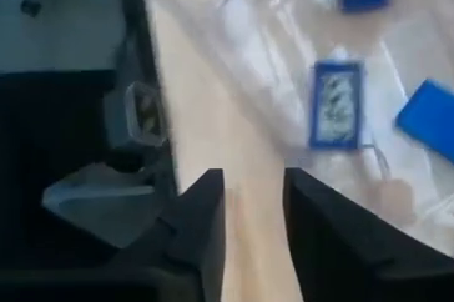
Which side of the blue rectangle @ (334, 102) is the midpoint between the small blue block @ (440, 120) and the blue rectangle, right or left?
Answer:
right
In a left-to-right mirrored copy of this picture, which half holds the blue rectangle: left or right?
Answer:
left
